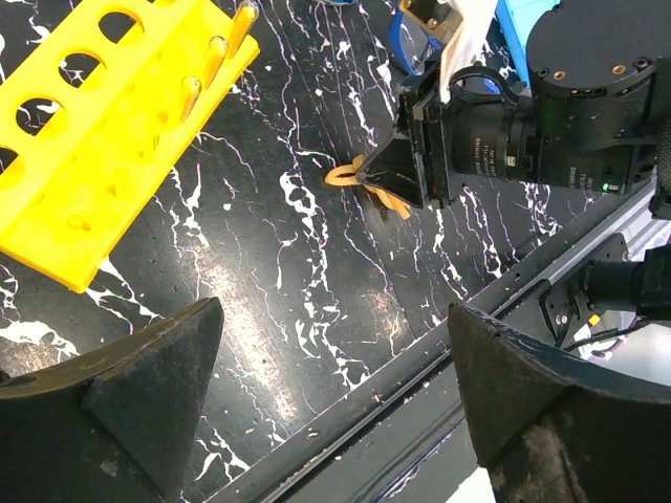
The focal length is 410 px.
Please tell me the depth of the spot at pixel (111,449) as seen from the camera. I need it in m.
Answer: 0.078
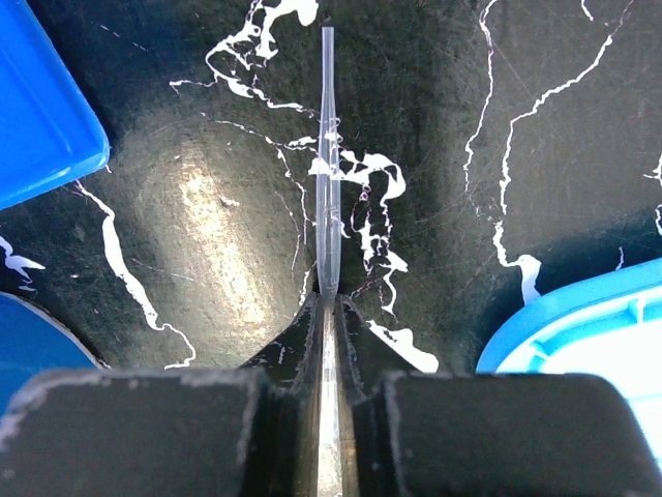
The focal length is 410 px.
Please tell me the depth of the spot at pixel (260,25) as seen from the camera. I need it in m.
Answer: 0.111
